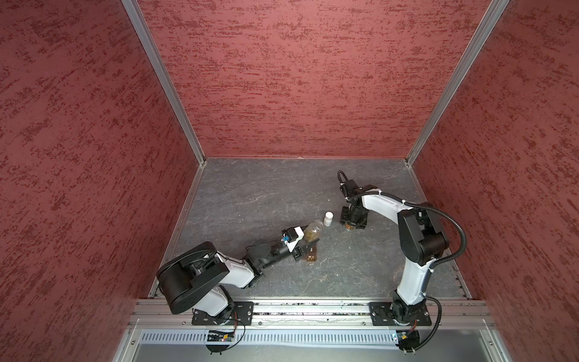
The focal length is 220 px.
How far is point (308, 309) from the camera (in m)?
0.78
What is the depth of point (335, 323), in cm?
74.3
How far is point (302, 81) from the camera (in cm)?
91.3
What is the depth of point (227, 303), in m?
0.65
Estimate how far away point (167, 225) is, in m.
0.97
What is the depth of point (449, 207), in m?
0.97
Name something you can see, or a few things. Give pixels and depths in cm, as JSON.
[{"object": "white slotted cable duct", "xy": [387, 336], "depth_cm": 72.3}]
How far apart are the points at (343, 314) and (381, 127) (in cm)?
84.8
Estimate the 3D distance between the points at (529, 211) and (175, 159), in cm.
131.2
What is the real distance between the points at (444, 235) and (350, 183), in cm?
35.7
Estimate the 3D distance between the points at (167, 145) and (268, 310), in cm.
79.6
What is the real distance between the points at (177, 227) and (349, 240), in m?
0.80
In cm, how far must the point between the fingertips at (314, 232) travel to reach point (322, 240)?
20.0
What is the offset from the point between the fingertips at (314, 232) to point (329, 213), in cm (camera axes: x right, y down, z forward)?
8.1, -3.5, 18.1
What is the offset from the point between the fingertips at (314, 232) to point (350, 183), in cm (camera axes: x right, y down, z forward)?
14.5, -16.6, 7.0
